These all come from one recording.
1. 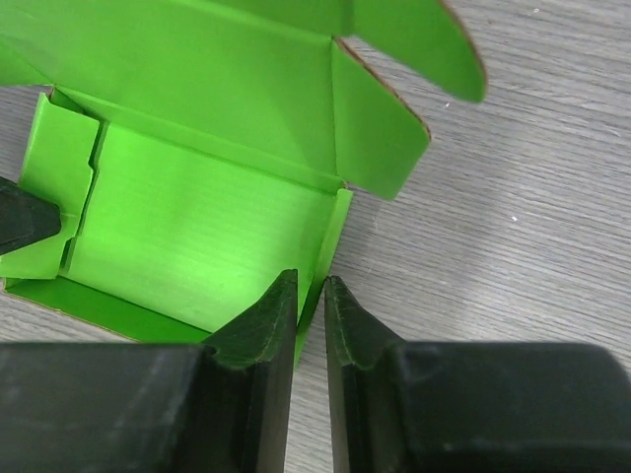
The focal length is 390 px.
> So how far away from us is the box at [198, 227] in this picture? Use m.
0.165 m
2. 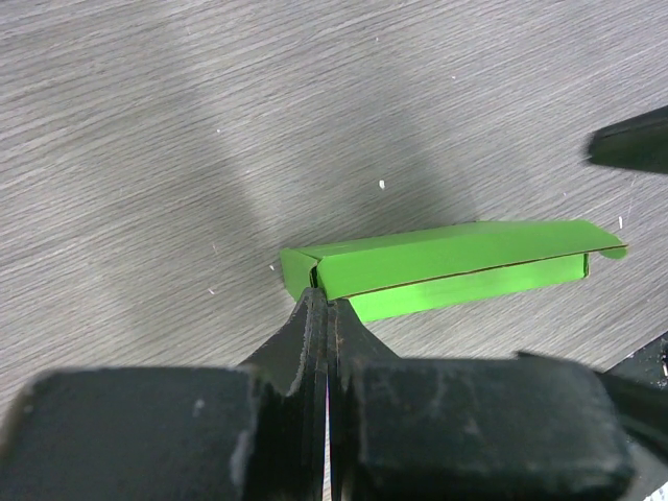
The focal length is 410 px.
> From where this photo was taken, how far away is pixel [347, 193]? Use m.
0.236 m
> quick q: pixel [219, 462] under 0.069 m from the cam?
yes
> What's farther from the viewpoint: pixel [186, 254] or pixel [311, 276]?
pixel [186, 254]
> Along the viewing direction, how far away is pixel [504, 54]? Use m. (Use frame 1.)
0.151 m
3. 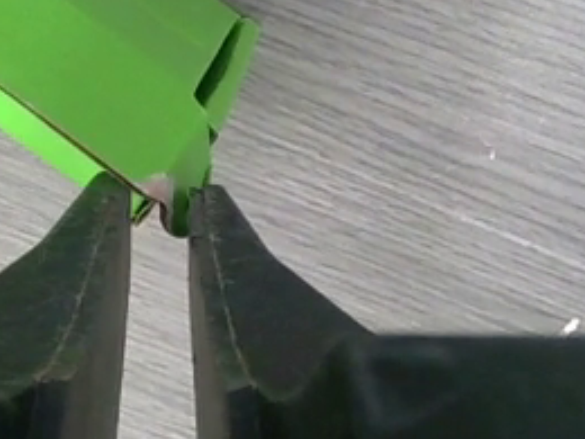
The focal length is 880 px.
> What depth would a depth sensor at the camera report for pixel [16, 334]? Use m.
0.082 m
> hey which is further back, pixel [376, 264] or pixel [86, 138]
pixel [376, 264]
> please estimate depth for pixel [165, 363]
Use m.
0.261 m
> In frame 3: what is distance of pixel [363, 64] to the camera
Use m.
0.227 m
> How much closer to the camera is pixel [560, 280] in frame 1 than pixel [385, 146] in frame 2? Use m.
0.089 m
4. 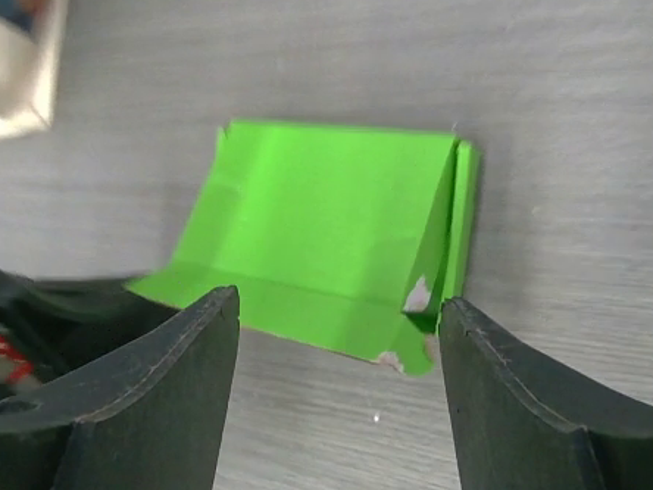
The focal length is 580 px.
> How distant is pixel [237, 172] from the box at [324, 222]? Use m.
0.056 m
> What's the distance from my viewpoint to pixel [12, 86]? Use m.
0.369 m
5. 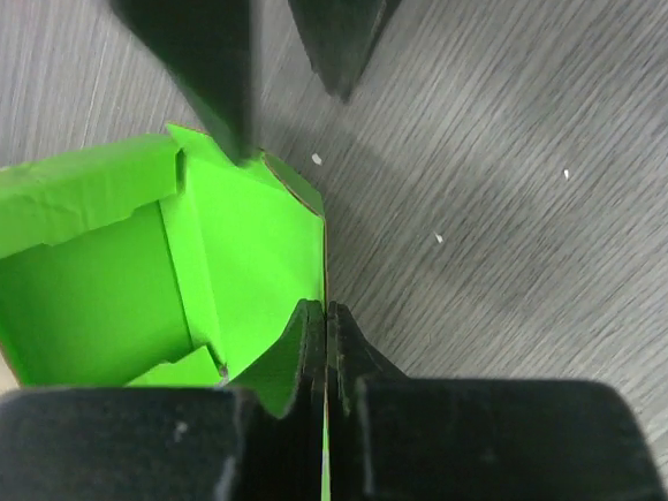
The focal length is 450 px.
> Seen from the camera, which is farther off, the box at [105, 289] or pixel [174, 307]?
pixel [174, 307]
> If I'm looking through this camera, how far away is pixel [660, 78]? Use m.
0.132 m
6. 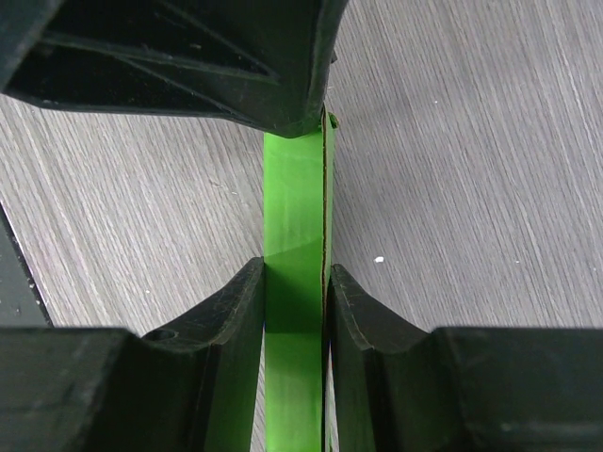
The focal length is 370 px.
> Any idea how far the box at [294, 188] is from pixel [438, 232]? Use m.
0.122 m
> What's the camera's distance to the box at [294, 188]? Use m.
0.127 m
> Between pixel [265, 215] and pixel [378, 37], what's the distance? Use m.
0.138 m
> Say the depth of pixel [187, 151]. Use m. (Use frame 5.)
0.198 m
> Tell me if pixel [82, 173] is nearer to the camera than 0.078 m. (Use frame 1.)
no
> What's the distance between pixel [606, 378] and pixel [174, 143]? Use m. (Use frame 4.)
0.258 m
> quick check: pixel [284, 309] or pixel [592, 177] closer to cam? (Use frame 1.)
pixel [284, 309]
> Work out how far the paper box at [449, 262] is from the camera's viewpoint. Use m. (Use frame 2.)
0.155 m
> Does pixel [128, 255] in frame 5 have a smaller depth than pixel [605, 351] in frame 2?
yes
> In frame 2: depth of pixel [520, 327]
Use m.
0.274 m
